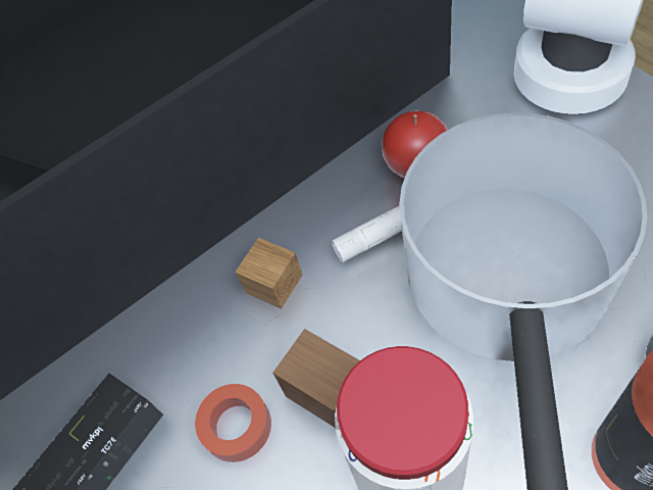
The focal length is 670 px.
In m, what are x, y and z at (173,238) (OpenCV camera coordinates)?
(-0.129, -0.006, 0.568)

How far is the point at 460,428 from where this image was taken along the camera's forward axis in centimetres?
35.5

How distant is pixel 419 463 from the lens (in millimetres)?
348

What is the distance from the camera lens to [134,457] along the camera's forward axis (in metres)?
0.52

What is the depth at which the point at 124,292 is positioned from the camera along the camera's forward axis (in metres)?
0.57

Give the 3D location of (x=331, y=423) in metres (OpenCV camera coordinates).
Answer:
(0.003, 0.133, 0.501)

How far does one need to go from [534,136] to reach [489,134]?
0.115 ft

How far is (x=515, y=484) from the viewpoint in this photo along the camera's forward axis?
1.535ft

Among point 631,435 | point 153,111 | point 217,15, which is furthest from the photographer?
point 217,15

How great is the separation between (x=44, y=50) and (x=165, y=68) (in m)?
0.16

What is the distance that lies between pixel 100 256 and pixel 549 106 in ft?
1.40

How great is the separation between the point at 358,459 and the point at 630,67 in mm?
457

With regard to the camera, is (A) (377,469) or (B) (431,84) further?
(B) (431,84)

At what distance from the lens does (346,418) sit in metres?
0.37

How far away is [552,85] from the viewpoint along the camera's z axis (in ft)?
2.02

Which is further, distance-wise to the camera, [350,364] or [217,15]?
[217,15]

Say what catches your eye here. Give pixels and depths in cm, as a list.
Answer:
- pot (520, 244): 56.4 cm
- block (314, 375): 47.7 cm
- battery (367, 235): 57.1 cm
- jar (404, 422): 36.1 cm

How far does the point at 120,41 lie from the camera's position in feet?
2.56
